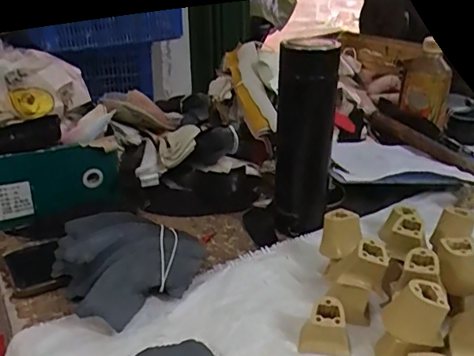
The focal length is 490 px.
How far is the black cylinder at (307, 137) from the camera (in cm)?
56.1
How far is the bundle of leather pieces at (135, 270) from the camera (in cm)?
48.0
